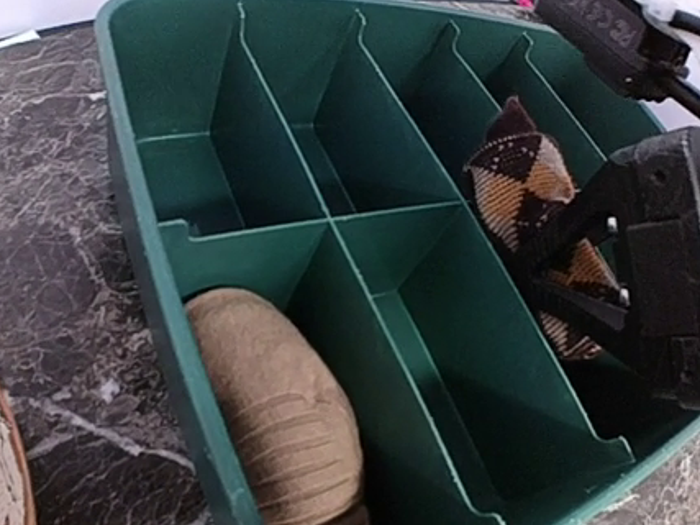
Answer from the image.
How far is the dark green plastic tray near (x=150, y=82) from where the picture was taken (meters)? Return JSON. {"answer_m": 0.232}
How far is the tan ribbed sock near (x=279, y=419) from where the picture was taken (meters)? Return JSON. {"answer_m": 0.155}
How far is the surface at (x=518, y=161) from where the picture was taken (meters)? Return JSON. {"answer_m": 0.208}
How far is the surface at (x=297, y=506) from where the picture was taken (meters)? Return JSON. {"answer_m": 0.144}
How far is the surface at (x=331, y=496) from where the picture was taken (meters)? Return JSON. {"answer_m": 0.150}
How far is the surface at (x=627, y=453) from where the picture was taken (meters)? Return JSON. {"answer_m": 0.159}
